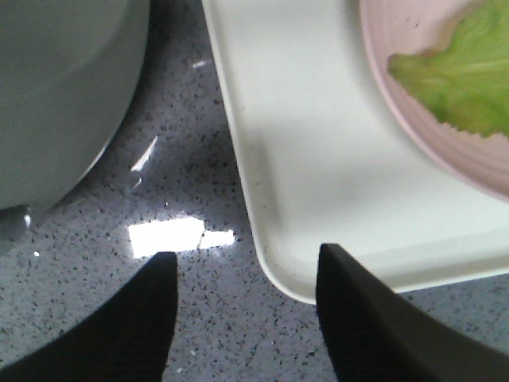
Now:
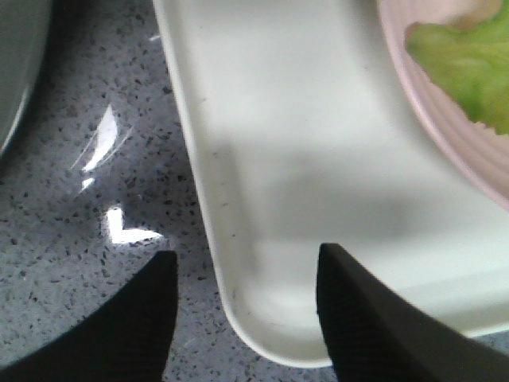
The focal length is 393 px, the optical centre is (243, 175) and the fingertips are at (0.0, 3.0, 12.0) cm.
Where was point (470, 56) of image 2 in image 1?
[436, 76]
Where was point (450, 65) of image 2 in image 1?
[422, 83]
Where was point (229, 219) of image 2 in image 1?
[261, 194]
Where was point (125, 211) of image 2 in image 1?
[184, 189]
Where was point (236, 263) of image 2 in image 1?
[266, 227]
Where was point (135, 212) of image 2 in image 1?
[191, 189]
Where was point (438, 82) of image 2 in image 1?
[413, 95]
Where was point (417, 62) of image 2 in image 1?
[396, 81]
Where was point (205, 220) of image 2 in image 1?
[245, 193]
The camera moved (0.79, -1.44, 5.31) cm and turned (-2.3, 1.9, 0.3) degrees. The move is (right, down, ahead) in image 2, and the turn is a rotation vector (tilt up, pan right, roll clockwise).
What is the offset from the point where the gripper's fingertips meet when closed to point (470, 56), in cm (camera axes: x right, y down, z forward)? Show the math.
Same point in image 1: (436, 76)
Lens distortion: small
With the camera's turn undone = (436, 76) rotated by (2.3, -1.9, -0.3) degrees = (422, 60)
Disparity in x = 422 - 470 = -48 px
Pixels from centre = 422 - 243 = 179 px
Depth = (focal length * move right - pixels from centre * move ahead) / disparity = (393 * 0.79 - 179 * 5.31) / (-48) = (310.47 - 950.49) / (-48) = -640.02 / (-48) = 13.3 cm
Right of the camera = (x - centre x) * depth / focal length = (470 - 243) * 13.3 / 393 = 7.7 cm
Down from the camera = (y - centre y) * depth / focal length = (56 - 175) * 13.3 / 393 = -4.0 cm
Offset = (right, down, depth) - fingertips = (7.7, -4.0, 13.3) - (0.0, 3.0, 12.0) = (7.7, -7.0, 1.3) cm
Is that point where the fingertips would close? no
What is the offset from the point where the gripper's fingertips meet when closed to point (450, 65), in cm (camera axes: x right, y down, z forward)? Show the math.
Same point in image 1: (422, 83)
Lens distortion: small
With the camera's turn undone = (422, 83) rotated by (2.3, -1.9, -0.3) degrees = (408, 67)
Disparity in x = 408 - 450 = -42 px
Pixels from centre = 408 - 243 = 165 px
Depth = (focal length * move right - pixels from centre * move ahead) / disparity = (393 * 0.79 - 165 * 5.31) / (-42) = (310.47 - 876.15) / (-42) = -565.68 / (-42) = 13.5 cm
Right of the camera = (x - centre x) * depth / focal length = (450 - 243) * 13.5 / 393 = 7.1 cm
Down from the camera = (y - centre y) * depth / focal length = (65 - 175) * 13.5 / 393 = -3.8 cm
Offset = (right, down, depth) - fingertips = (7.1, -3.8, 13.5) - (0.0, 3.0, 12.0) = (7.1, -6.8, 1.5) cm
Is that point where the fingertips would close? no
